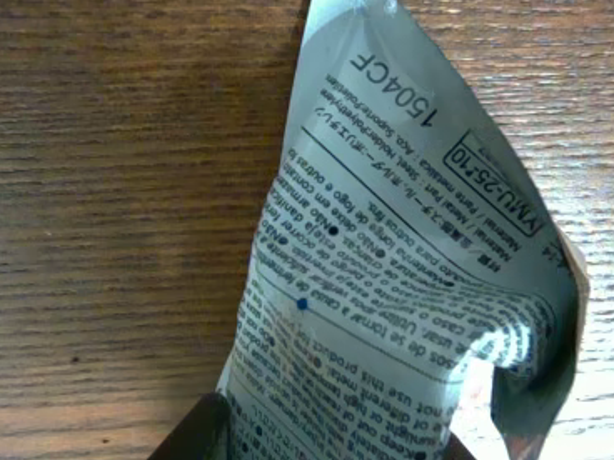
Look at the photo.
<question>how much sideways and how much vertical for the gripper to target the packet
Give it in inches.</question>
<answer>0.6 in right and 1.3 in up.</answer>
